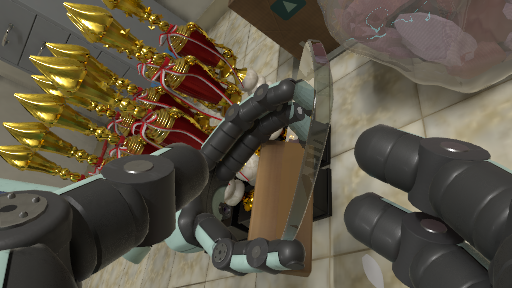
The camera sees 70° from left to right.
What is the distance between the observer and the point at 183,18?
6.077 ft

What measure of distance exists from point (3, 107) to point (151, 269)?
5.989 ft

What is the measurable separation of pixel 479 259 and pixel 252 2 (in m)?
0.772

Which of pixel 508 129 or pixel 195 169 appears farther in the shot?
pixel 508 129

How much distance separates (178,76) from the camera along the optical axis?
23.92 inches

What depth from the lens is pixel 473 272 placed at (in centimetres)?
10.8

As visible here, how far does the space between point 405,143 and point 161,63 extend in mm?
541

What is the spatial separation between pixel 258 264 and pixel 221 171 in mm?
149

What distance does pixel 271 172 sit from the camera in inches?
15.61

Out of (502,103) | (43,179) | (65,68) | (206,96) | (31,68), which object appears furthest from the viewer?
(43,179)

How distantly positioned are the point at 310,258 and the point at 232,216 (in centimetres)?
47.9

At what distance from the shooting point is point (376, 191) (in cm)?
61.8

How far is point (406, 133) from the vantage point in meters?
0.135

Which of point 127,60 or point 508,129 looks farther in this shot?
point 127,60

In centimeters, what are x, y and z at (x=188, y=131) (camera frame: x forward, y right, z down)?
(56.0, -10.3, -1.9)

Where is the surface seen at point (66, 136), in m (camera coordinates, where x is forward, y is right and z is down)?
(2.519, -1.303, -0.052)

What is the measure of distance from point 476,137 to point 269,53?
0.774 meters

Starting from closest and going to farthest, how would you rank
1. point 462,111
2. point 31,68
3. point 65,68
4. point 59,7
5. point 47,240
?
point 47,240 < point 65,68 < point 462,111 < point 59,7 < point 31,68

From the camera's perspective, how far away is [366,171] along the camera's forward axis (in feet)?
0.463

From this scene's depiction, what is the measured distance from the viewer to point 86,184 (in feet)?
0.360

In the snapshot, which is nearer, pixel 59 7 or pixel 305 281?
pixel 305 281

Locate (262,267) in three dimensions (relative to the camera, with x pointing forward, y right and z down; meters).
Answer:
(0.286, 0.005, 0.096)

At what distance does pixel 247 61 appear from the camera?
1.305 metres
